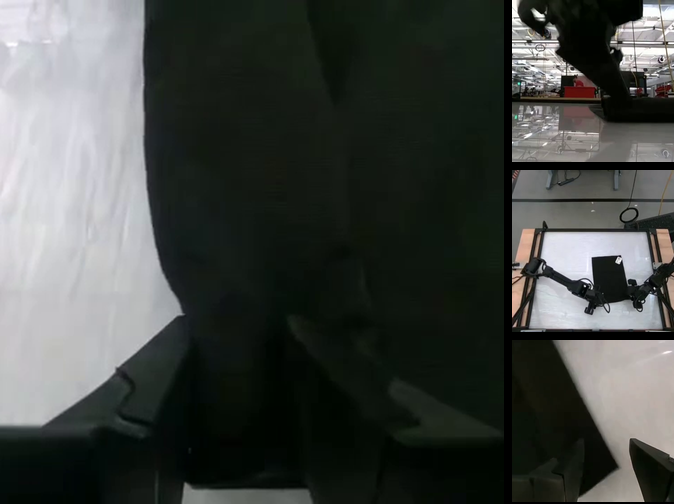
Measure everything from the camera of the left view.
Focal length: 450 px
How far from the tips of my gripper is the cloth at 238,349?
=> 0.7 centimeters
